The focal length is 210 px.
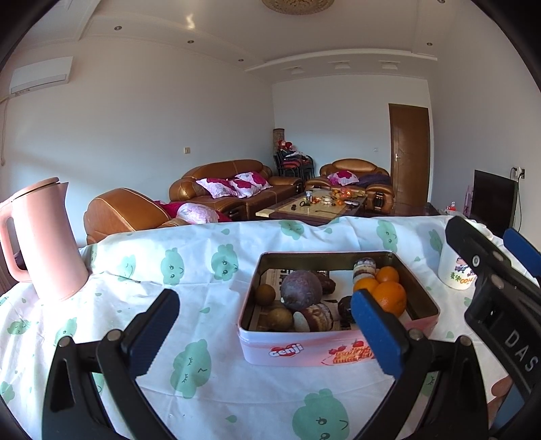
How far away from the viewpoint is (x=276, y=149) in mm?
4400

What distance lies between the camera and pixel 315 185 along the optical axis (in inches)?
137.72

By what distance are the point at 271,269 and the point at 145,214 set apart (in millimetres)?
1061

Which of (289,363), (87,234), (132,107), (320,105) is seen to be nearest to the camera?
(289,363)

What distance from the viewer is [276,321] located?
20.1 cm

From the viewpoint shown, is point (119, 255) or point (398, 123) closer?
point (119, 255)

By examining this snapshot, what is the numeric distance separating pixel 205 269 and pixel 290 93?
4.902 meters

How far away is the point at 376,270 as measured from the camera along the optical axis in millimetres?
278

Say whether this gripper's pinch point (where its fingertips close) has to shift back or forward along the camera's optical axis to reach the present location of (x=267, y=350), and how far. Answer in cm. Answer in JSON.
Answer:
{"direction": "forward", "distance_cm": 3.0}

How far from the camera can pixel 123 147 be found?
184.3 cm

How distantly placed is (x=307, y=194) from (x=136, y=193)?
1510mm

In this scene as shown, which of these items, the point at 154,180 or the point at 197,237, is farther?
the point at 154,180

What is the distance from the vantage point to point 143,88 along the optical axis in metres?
1.810

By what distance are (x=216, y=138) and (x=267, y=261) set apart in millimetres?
3277

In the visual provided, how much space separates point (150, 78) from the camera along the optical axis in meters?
1.821

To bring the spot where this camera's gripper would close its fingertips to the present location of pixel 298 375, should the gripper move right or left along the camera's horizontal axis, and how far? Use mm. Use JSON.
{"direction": "right", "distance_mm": 32}

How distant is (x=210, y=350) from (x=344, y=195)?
2.126 meters

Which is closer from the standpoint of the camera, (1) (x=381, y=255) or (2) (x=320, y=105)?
(1) (x=381, y=255)

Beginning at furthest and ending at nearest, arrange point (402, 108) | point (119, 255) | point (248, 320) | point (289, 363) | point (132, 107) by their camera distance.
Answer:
point (402, 108) → point (132, 107) → point (119, 255) → point (248, 320) → point (289, 363)

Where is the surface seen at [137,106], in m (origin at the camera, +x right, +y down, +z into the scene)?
(-1.545, -1.522, 1.833)

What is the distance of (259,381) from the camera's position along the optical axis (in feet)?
0.498

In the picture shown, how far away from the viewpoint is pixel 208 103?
2.754 metres

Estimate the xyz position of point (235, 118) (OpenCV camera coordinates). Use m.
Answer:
(-0.528, -2.038, 3.334)

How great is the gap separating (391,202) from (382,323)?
3.452m

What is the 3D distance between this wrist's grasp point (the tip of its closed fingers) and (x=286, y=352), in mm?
79

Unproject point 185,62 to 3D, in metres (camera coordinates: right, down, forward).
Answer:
(-1.189, -2.542, 2.154)

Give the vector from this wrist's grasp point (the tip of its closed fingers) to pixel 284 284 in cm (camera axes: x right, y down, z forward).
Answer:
(2.2, 2.3, 9.1)
